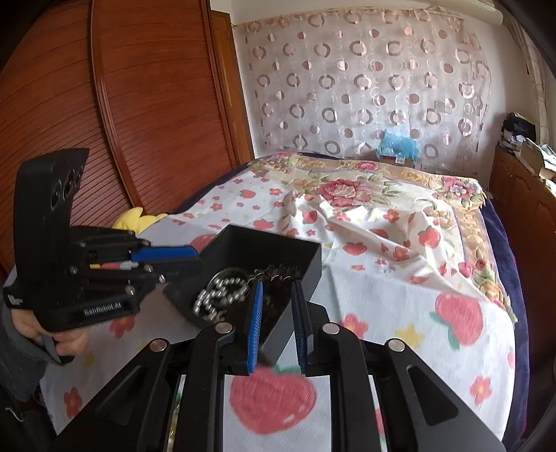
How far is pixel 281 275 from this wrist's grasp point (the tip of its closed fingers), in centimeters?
12.1

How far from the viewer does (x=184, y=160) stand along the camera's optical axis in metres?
0.983

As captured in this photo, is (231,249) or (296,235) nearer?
(231,249)

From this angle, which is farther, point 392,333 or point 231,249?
point 231,249

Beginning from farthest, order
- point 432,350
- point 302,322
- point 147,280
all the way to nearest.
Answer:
1. point 432,350
2. point 147,280
3. point 302,322

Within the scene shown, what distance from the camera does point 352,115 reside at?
1.589 m

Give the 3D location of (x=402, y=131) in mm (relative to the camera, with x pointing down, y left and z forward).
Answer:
(-886, -1085, 1467)

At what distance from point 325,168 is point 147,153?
3.166 ft

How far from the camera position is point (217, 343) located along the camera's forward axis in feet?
0.220

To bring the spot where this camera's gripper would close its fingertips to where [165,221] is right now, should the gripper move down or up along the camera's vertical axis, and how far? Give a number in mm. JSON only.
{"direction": "up", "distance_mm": 65}

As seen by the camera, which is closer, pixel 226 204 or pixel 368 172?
pixel 226 204

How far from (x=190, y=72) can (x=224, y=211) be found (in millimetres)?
796

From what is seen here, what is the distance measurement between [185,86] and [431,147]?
1.868 metres

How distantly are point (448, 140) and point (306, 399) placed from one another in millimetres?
2004

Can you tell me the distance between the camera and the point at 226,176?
1.172 meters

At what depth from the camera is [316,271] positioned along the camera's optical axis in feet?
0.731

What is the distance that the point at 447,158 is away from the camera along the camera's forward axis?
1.310m

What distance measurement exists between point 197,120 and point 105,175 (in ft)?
1.856

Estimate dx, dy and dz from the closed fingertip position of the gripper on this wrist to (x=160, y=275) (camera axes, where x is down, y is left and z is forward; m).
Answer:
(-0.006, 0.090, 0.014)

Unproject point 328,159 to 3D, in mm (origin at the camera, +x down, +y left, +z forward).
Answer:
(-476, -324, 1278)

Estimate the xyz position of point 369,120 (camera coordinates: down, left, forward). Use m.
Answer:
(-0.992, -0.804, 1.551)

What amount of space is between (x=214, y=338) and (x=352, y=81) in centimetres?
198.4

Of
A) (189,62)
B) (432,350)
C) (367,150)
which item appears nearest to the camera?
(432,350)

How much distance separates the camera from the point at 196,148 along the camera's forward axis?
1035 mm

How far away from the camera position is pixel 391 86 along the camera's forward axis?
1258 mm

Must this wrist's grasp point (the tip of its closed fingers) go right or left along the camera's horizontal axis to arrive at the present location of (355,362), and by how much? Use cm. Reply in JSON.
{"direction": "right", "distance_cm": 2.4}

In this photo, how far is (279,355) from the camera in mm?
180
